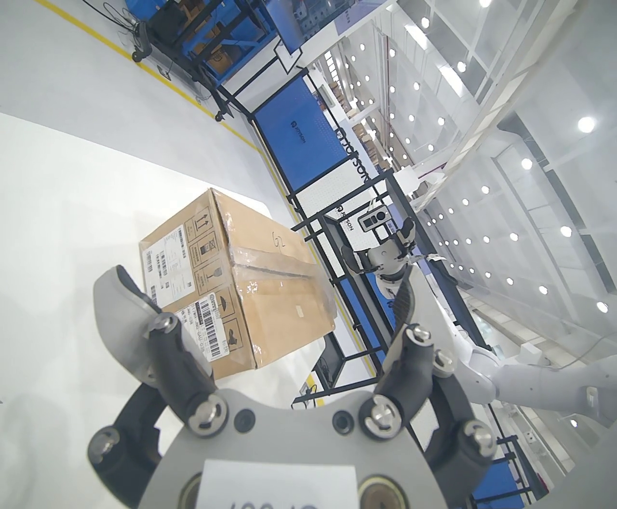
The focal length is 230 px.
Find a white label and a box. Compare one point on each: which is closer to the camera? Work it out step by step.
White label: pixel (170, 281), depth: about 31.3 cm
Box: pixel (243, 281), depth: about 27.8 cm
Compare the depths: 27.8 < 31.3
Closer to the camera: box
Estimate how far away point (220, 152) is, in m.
2.268
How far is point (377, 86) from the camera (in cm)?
482.9
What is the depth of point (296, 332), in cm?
34.5
